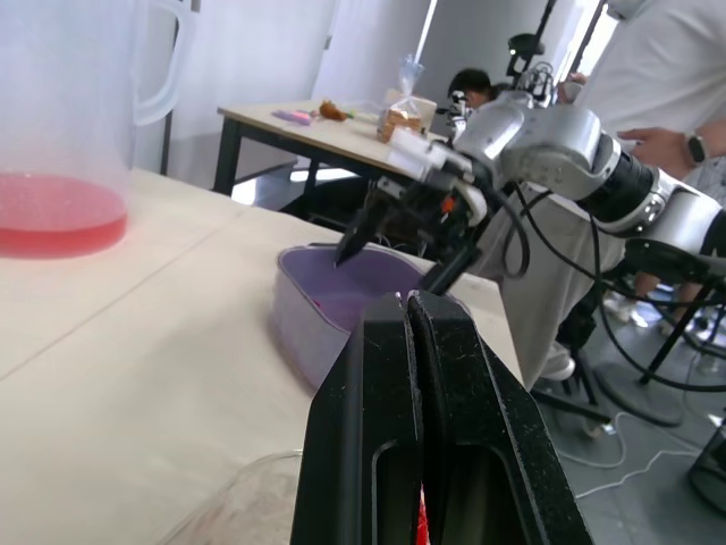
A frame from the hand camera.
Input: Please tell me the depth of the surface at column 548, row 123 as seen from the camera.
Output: 34.3 cm.
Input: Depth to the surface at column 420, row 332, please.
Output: 7.5 cm.
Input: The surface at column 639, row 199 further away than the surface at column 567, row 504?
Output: Yes.
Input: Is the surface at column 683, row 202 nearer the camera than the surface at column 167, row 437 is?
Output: No.
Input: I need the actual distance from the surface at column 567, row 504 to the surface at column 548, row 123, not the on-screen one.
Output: 34.4 cm.
